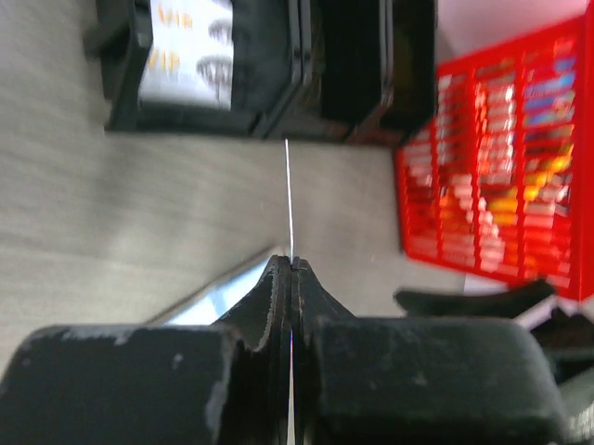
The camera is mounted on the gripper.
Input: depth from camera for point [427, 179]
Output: 18.9 inches.
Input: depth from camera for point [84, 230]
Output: 9.2 inches.
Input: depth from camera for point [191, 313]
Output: 11.1 inches.
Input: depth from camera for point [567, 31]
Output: 13.2 inches.
